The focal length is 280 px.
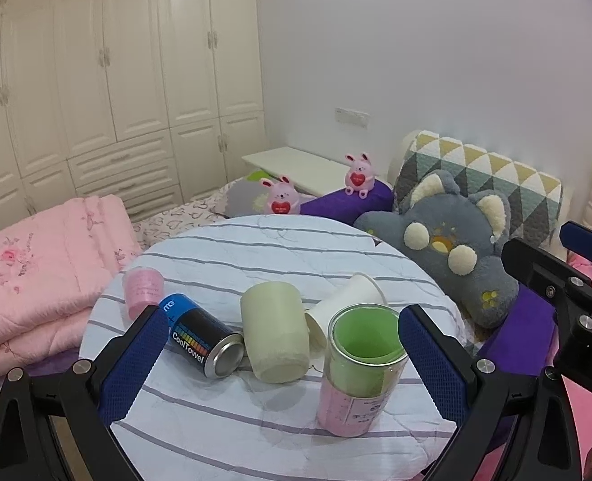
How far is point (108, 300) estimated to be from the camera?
0.389 meters

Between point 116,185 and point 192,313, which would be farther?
point 116,185

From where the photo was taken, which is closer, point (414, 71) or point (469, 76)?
point (469, 76)

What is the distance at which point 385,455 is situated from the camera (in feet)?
0.670

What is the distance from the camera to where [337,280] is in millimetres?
439

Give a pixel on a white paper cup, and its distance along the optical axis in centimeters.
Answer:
(351,297), 32.7 centimeters

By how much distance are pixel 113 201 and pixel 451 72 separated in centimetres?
180.8

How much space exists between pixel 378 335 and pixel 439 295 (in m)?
0.241

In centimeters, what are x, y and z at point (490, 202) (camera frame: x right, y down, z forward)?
(62.5, -11.2, 72.6)

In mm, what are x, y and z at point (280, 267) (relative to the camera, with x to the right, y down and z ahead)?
(-27, 47, 470)

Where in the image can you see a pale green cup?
(273, 331)

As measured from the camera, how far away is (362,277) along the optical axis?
0.342m

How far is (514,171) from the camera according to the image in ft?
2.439

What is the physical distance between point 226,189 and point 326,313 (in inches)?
59.77

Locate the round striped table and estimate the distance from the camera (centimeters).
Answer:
(242, 255), 49.9 centimeters

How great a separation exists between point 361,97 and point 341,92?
0.146 m

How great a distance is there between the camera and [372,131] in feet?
4.541

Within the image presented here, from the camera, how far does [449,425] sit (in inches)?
8.83

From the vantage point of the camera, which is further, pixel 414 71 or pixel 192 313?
pixel 414 71

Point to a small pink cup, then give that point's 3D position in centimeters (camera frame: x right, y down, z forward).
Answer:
[143,293], at (-21.0, 7.6, 34.0)

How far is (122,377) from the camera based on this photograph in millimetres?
67
